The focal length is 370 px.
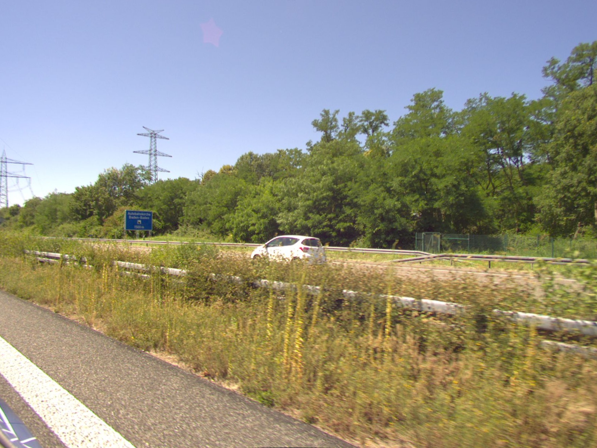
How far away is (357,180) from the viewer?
38894 millimetres

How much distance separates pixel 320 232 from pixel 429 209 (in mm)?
10043

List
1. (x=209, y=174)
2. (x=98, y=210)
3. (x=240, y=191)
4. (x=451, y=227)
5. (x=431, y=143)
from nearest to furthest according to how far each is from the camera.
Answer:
(x=451, y=227) → (x=431, y=143) → (x=240, y=191) → (x=98, y=210) → (x=209, y=174)

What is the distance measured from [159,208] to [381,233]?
45038 millimetres

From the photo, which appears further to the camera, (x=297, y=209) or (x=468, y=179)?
(x=297, y=209)

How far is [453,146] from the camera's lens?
32.1m

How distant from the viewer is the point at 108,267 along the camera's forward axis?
7964 millimetres

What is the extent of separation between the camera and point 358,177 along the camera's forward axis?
37.0m

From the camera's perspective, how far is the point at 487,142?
4188 cm

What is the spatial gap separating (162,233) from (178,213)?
6.75 m

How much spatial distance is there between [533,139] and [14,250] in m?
46.0

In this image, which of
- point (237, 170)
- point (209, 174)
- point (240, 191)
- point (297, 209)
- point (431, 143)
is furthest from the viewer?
point (237, 170)

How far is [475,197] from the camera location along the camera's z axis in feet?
109

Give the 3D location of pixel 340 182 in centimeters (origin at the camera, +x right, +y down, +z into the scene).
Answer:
(426, -408, 3789)

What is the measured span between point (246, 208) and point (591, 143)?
3375 cm

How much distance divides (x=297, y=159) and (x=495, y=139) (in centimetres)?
3000

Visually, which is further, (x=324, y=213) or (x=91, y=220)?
(x=91, y=220)

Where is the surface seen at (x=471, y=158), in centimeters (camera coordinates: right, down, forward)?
(1478, -539, 3194)

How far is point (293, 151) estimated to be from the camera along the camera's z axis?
65.8 m

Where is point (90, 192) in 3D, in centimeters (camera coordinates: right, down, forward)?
(-3545, -521, 6302)

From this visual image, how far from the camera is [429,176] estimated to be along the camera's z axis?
110 ft

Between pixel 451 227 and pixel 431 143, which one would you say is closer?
pixel 451 227

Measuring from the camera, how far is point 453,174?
109 feet
